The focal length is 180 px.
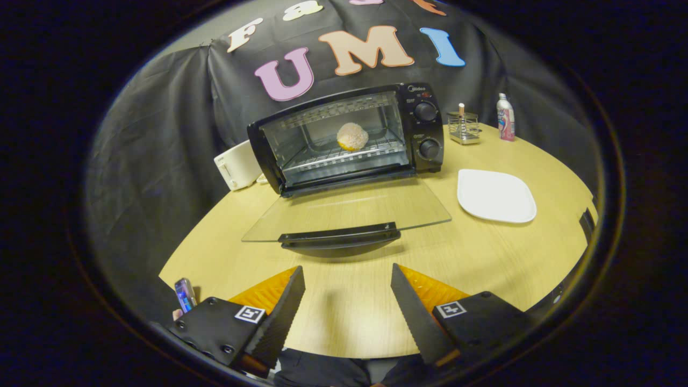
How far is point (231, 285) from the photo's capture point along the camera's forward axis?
19.1 cm

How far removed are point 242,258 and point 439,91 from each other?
35.61 inches

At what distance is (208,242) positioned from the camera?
30.5 centimetres

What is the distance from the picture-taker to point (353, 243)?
174 mm

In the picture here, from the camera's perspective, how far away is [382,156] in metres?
0.328

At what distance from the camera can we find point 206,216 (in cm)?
44.7

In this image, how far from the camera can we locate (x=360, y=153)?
0.318 m

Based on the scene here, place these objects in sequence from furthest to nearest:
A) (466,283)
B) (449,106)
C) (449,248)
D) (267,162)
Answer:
(449,106), (267,162), (449,248), (466,283)

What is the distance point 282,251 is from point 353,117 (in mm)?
405

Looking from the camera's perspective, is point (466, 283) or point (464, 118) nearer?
point (466, 283)

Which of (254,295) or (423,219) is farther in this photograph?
(423,219)

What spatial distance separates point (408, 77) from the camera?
0.511 meters

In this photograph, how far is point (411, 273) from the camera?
4.64 inches

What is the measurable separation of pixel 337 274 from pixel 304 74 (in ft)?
2.696

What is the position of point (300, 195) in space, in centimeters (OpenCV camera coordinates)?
(-10.0, -1.1, 36.4)

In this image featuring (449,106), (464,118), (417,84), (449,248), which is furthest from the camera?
(449,106)

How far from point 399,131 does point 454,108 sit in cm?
56.7

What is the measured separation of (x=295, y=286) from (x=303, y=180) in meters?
0.258

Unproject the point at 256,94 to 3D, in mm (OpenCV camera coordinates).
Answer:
(-441, -587, 610)

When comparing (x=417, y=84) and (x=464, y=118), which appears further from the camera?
(x=464, y=118)

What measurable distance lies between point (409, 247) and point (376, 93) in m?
0.260

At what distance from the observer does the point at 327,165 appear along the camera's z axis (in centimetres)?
34.0

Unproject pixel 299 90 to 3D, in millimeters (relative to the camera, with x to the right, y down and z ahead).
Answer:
(-211, -551, 599)
